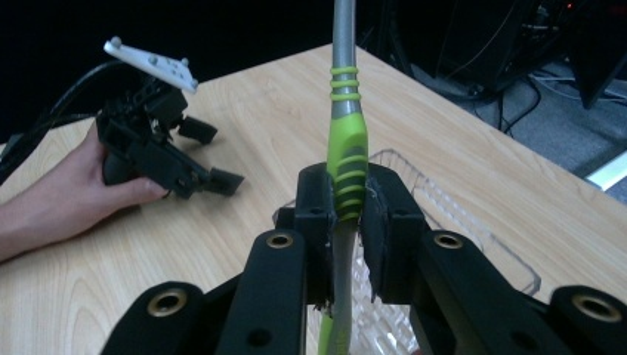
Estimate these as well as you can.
Give me the depth of the green toothbrush at (x=346, y=156).
1) 178 millimeters
2) 93 millimeters
2
What's the z-distance of the point at (x=167, y=119) from the camera?
1) 185 millimeters
2) 289 millimeters
2
Give me the range from the camera to the point at (x=272, y=198).
1) 338 millimeters
2) 576 millimeters
1
Is the point at (x=68, y=173) more in the foreground than the point at (x=456, y=90)?
1) Yes
2) No
1
Tell me the distance between the camera and the point at (x=56, y=268).
1) 914 millimeters
2) 506 millimeters
3) 155 millimeters
4) 280 millimeters
4
Camera-to-point at (x=470, y=147) range?
1) 623 millimeters
2) 393 millimeters
3) 248 millimeters
4) 987 millimeters
2
